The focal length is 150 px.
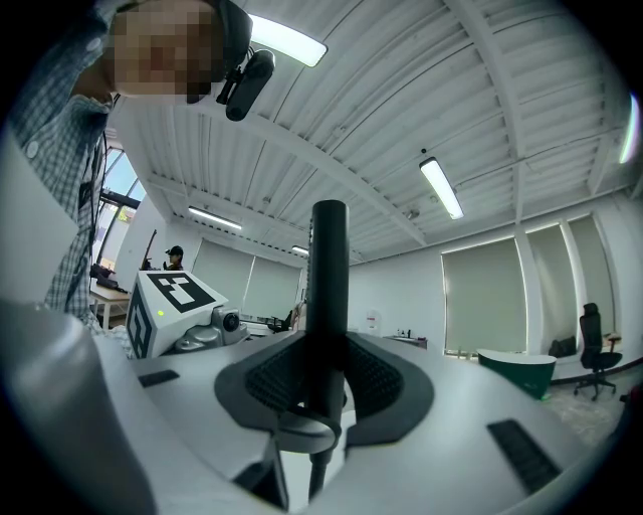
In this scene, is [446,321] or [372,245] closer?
[446,321]

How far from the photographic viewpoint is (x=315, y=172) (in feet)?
6.456

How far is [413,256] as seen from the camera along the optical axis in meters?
3.478

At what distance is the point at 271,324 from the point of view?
15.077 feet

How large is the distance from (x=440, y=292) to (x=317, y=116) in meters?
3.771

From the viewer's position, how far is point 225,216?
3338mm

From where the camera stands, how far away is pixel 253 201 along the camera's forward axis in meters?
2.727

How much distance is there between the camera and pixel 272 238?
4.371 meters

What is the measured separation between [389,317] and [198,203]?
5.441 metres

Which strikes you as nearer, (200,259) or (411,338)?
(411,338)

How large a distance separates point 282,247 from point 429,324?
15.372ft

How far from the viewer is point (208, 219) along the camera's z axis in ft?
11.802

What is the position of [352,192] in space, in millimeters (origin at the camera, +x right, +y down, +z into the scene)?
(457, -991, 2260)

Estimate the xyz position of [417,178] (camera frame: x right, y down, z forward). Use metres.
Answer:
(1.313, -1.067, 1.761)

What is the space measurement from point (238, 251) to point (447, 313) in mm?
6070

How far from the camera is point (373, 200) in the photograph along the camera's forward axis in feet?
6.829

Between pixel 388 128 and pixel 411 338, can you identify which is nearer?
pixel 388 128

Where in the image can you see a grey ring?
(300, 427)
